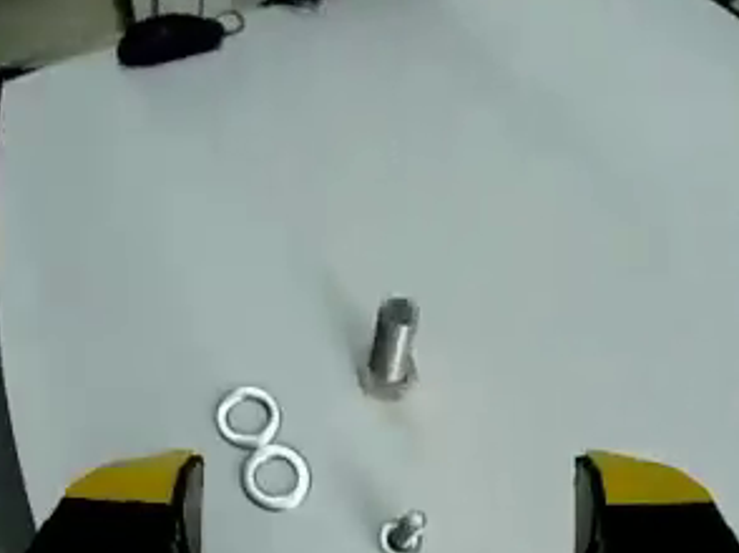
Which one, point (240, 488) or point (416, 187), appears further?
point (416, 187)

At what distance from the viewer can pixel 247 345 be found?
0.991 feet

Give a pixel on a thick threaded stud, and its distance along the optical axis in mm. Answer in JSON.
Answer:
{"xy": [395, 340], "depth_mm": 251}

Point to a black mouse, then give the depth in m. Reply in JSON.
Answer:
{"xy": [182, 33], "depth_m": 0.465}

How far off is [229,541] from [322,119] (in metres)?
0.330

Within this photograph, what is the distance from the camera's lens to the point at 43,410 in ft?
0.855

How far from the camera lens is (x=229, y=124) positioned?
41.9cm

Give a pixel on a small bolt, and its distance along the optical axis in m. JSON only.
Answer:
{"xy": [400, 536], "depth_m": 0.224}

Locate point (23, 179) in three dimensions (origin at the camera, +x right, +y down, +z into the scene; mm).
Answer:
(-284, -72, 365)

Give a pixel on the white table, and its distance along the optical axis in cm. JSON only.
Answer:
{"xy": [730, 255], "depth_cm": 37.6}

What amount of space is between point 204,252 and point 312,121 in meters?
0.157

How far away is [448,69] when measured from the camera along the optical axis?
0.496 m

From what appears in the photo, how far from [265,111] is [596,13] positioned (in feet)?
1.695

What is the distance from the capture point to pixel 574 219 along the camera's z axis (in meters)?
0.384

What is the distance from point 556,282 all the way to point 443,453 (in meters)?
0.146

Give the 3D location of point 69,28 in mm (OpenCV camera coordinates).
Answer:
(-1376, -1089, 1942)

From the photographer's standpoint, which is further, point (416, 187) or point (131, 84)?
point (131, 84)

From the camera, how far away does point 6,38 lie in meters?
1.904

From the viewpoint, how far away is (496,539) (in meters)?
0.244

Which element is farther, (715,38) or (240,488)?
(715,38)

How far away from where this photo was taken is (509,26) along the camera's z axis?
1.880 feet
